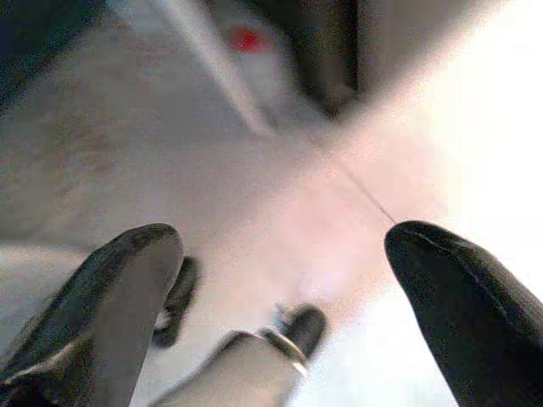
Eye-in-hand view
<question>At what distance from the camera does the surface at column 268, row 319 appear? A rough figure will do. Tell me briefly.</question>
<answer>The range from the camera to the surface at column 268, row 319 is 66 centimeters.</answer>
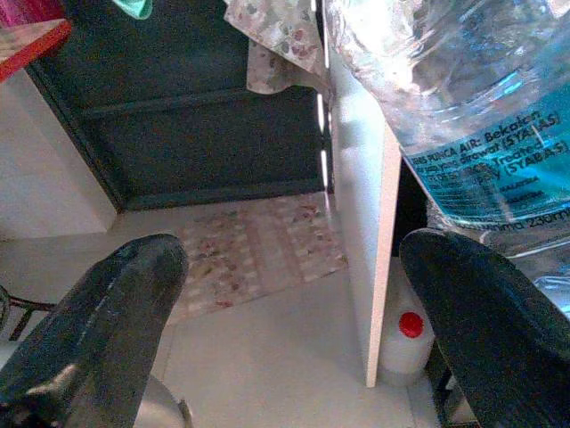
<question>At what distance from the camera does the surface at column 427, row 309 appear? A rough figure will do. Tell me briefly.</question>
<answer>The range from the camera to the surface at column 427, row 309 is 10 centimeters.</answer>
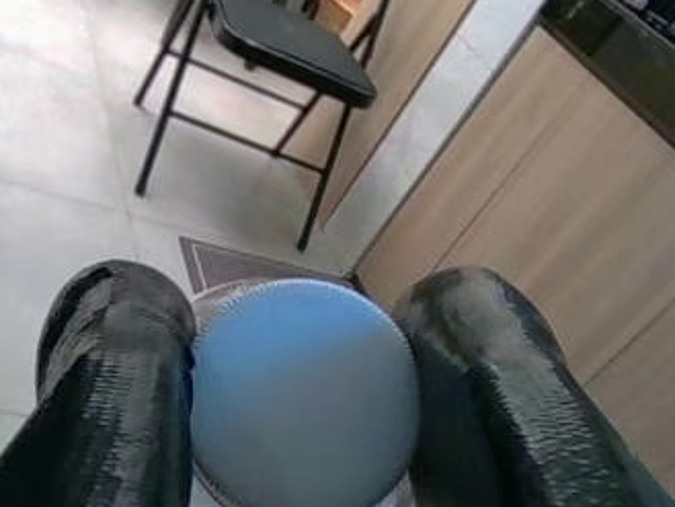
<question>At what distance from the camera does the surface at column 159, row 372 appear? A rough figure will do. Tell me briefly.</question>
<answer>The range from the camera to the surface at column 159, row 372 is 8 centimeters.</answer>
